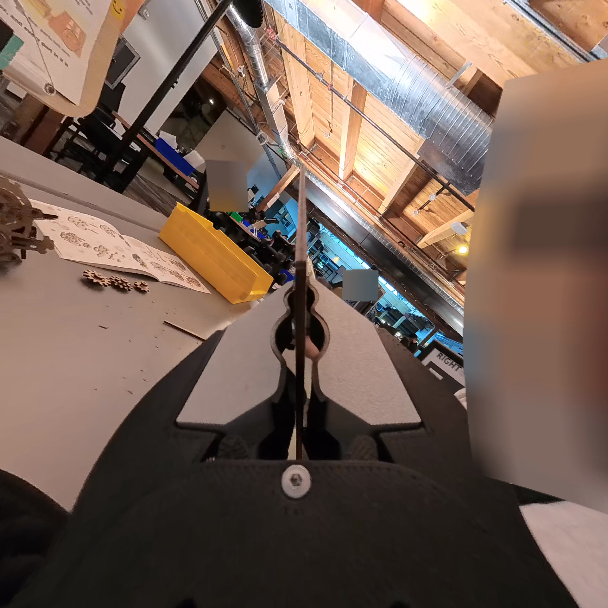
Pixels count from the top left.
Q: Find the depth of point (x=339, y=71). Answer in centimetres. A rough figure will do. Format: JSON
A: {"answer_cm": 381}
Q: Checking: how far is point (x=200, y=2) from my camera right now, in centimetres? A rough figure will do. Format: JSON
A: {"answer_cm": 387}
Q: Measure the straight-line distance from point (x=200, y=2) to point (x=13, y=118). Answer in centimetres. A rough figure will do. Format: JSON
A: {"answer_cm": 362}
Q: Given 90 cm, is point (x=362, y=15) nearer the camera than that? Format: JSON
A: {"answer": false}
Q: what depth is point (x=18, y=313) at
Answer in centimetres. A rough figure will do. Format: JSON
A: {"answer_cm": 22}
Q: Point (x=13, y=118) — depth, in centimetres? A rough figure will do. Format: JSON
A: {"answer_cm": 210}
